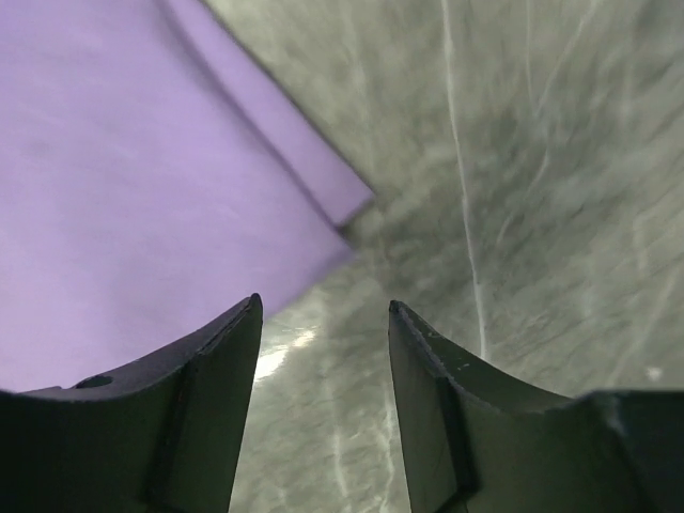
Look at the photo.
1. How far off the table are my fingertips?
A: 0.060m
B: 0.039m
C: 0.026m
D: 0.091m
A: 0.060m
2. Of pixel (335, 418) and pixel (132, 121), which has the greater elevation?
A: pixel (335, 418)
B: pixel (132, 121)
B: pixel (132, 121)
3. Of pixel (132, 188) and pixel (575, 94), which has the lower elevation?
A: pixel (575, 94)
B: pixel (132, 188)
A: pixel (575, 94)
